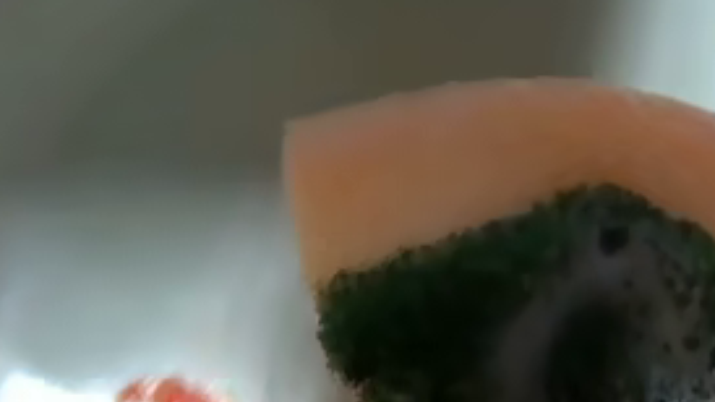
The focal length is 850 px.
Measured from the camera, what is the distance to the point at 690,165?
80mm

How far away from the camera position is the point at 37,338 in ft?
0.37

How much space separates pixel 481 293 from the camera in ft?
0.26

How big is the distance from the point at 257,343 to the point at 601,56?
0.07m

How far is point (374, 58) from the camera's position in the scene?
0.386 feet

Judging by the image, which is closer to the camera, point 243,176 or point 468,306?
point 468,306

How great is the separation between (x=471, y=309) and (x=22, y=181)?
0.06 meters

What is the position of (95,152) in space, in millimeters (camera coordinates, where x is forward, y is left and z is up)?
(110, 30, 6)

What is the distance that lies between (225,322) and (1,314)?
2.6 cm

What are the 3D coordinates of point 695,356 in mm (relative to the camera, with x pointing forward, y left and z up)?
(78, -33, -15)

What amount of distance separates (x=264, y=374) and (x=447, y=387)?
0.05m

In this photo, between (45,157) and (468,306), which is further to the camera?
(45,157)

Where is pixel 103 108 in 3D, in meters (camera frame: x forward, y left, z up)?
(0.108, 0.029, 0.011)

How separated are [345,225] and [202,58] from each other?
0.04 metres

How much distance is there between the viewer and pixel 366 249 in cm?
8.4

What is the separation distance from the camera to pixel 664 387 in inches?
3.09

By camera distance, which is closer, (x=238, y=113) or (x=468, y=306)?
(x=468, y=306)

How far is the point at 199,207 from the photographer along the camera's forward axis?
0.12 m

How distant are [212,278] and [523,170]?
0.05 m

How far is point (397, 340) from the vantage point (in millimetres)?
81

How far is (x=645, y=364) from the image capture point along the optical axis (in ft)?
0.26
